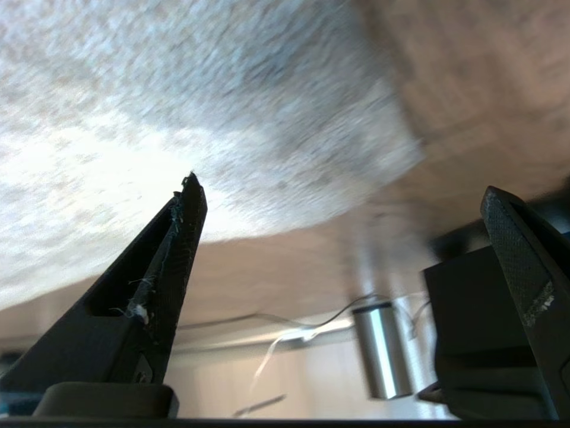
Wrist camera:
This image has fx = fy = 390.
As far as I can tell, the point at <70, 120> is 0.183m from the camera.
The range from the camera to the point at <386, 81> is 0.205m.
From the lens, the point at <126, 161> is about 0.219m away.
Comparing the point at <358, 253> with the point at <458, 72>, the object at greater depth is the point at <358, 253>.
The distance between the lens and the point at <419, 191> is 0.373m.
The range from the camera to the point at <534, 158> is 0.337m.
